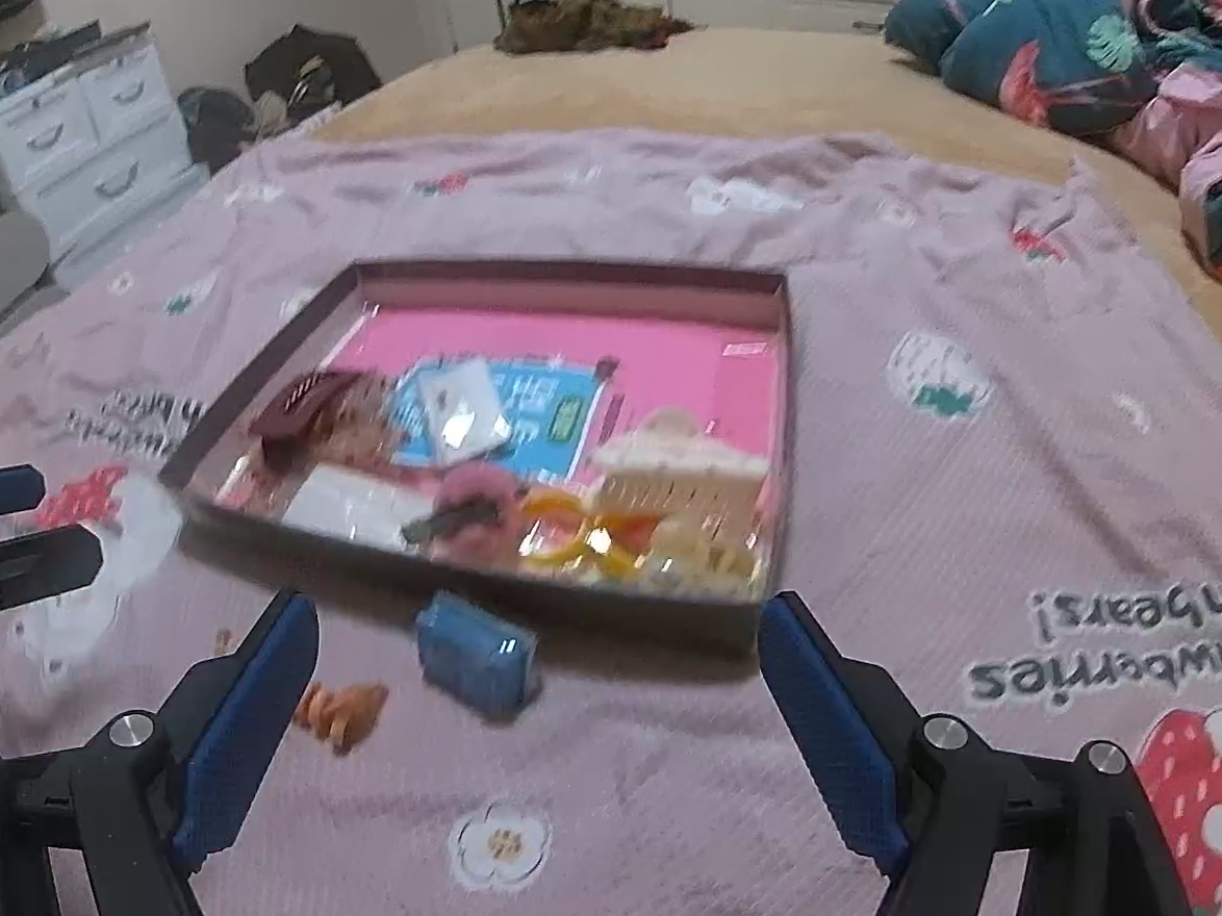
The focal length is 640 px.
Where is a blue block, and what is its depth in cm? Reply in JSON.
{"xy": [471, 652], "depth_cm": 21.4}
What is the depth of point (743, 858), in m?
0.162
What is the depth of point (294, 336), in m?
0.396
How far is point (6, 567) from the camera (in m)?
0.121
